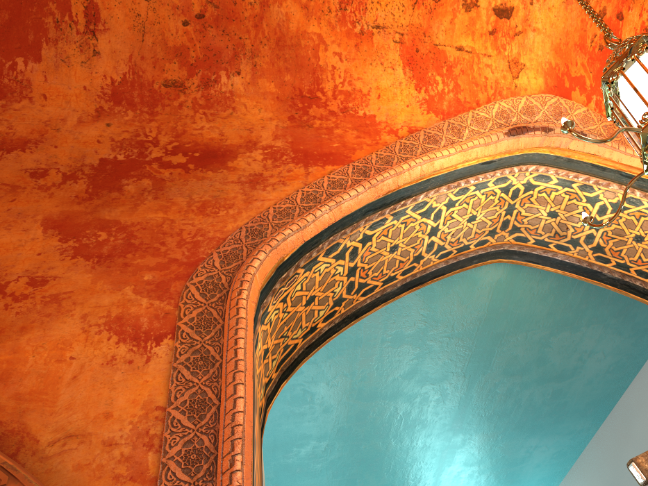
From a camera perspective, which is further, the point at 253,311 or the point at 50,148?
the point at 50,148

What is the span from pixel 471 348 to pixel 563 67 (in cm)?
277

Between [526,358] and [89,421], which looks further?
[526,358]

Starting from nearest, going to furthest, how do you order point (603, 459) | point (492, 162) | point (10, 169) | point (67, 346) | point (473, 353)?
1. point (67, 346)
2. point (10, 169)
3. point (492, 162)
4. point (473, 353)
5. point (603, 459)

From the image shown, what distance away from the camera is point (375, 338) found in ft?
17.5

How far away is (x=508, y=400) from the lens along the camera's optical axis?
20.9ft

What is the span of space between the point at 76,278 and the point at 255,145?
124cm

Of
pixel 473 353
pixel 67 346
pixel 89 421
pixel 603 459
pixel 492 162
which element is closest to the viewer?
pixel 89 421

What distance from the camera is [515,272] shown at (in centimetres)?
487

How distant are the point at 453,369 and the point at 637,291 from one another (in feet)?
6.89

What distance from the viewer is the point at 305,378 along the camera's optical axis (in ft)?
18.6

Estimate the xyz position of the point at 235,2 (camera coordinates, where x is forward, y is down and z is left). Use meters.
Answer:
(3.92, -1.44, 0.53)

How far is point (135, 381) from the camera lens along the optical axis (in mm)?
2501

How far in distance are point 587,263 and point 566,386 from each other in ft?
8.14

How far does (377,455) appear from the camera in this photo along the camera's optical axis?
688 centimetres

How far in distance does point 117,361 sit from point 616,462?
6.50 metres

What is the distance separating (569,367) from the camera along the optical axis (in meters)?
6.02

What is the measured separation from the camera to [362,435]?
6.52 m

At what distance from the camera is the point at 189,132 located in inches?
145

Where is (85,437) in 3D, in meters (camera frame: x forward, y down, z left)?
(2.33, 0.70, 0.81)

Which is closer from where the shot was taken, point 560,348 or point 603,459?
point 560,348

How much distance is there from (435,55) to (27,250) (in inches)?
102

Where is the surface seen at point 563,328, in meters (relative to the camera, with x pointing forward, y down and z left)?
(5.50, 0.84, -2.35)
